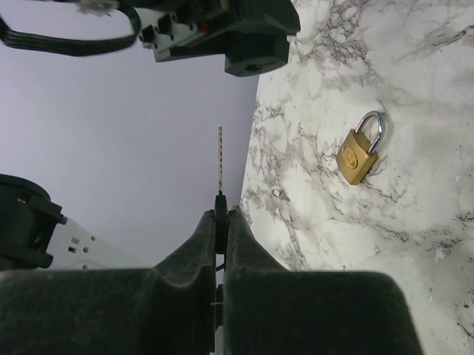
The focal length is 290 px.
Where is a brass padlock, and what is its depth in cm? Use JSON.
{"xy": [356, 157], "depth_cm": 23.1}
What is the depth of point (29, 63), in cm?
55.0
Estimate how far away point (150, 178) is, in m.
0.664
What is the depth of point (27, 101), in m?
0.566
